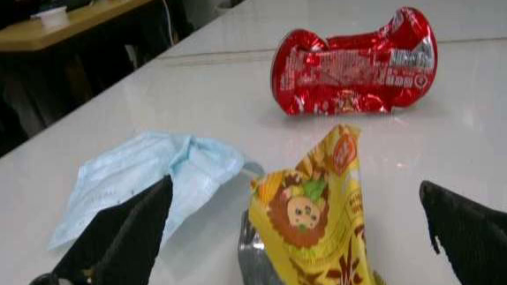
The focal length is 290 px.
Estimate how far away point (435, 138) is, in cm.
21.0
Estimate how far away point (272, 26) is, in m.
0.470
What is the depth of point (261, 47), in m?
0.406
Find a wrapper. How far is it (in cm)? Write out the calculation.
Location: (380, 70)
Endpoints: (271, 85), (437, 50)
Size in the image = √((437 - 271)² + (85 - 50)²) = 170 px
Physical size ≈ 12.8 cm
Distance = focal length × physical size / size in the image = 290 × 12.8 / 170 = 21.8 cm
